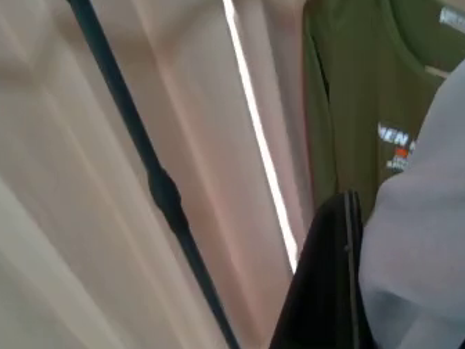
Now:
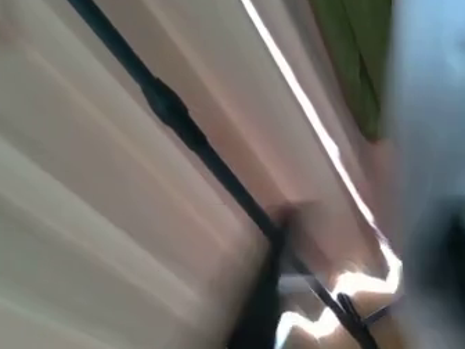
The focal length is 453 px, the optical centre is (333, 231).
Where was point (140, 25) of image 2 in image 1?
[160, 117]
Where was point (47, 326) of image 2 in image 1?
out of view
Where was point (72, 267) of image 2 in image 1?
[14, 298]
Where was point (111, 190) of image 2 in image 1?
[80, 238]
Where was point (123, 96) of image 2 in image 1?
[124, 166]
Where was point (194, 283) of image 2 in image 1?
[126, 336]
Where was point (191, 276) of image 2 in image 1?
[126, 329]
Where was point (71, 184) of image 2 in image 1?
[45, 226]
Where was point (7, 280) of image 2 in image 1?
out of view
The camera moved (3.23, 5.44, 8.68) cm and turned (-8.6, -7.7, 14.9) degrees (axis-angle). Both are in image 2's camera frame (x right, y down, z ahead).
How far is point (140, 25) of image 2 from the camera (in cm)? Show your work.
In image 1: (160, 117)
Lens distortion: small
Corrected for the turn = (160, 117) rotated by (8.6, 7.7, -14.9) degrees = (189, 91)
Shift in y = 91 − 25 = 66 px
Pixels from centre = 91 − 231 = -140 px
Depth = (focal length × move down − pixels from centre × move ahead) / shift = (453 × 5.44 − (-140) × 8.68) / 66 = (2464.32 − (-1215.2)) / 66 = 3679.52 / 66 = 55.8 cm
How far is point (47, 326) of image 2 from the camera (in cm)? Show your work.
In image 1: out of view, so can't triangulate
Depth ≈ 80.6 cm
